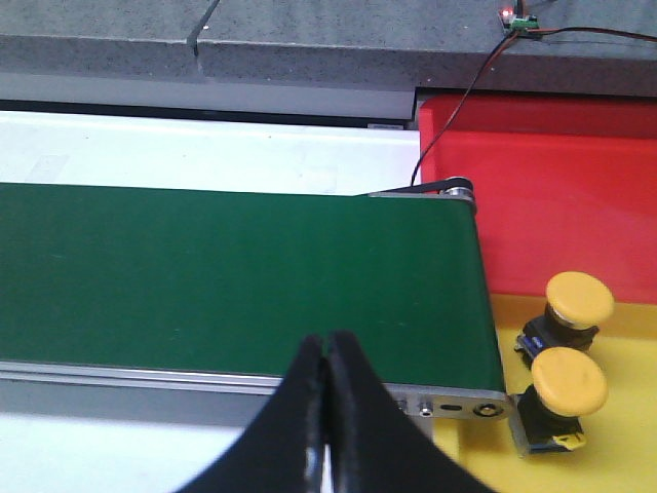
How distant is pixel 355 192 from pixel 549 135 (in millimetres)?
218

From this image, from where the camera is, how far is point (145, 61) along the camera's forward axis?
0.504m

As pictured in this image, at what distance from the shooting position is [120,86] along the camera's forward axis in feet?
1.785

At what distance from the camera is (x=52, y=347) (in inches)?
11.55

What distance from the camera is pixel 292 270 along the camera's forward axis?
0.331m

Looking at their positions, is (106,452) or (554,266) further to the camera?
(554,266)

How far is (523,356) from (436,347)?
104mm

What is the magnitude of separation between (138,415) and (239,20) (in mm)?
383

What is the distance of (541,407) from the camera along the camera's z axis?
27.6 centimetres

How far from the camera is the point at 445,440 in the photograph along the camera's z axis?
29.4cm

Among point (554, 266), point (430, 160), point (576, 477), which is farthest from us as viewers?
point (430, 160)

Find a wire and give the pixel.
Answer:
(452, 114)

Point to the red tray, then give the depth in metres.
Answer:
(554,185), 0.479 metres

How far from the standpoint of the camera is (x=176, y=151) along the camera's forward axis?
1.729 ft

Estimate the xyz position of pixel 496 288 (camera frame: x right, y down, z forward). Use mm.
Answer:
(123, 39, 365)

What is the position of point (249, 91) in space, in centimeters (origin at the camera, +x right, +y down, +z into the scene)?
(-7.9, -15.0, 53.4)

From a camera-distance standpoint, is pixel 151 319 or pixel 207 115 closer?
pixel 151 319

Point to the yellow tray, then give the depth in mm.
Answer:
(626, 443), 316 mm

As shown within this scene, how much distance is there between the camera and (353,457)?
6.8 centimetres

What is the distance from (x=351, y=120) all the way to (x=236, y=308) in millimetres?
309
